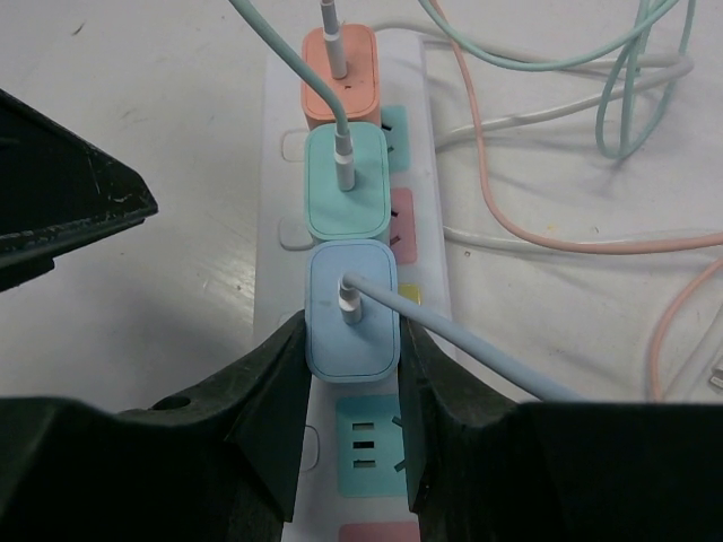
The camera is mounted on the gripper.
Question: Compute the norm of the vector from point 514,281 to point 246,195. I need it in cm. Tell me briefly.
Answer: distance from point 514,281 to point 246,195 is roughly 13.8 cm

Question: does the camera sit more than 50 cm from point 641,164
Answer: No

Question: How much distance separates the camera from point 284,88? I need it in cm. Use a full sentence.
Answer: The distance between the camera and point 284,88 comes out to 20.8 cm.

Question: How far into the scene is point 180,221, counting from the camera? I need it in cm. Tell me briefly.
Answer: Point 180,221 has a depth from the camera of 22.3 cm.

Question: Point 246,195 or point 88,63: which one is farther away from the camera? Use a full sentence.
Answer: Checking point 246,195 against point 88,63, the farther from the camera turns out to be point 88,63.

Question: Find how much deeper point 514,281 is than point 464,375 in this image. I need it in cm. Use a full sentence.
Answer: The depth gap between point 464,375 and the farther point 514,281 is 11.1 cm.

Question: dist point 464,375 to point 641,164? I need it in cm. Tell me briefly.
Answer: Point 464,375 and point 641,164 sit about 18.8 cm from each other.

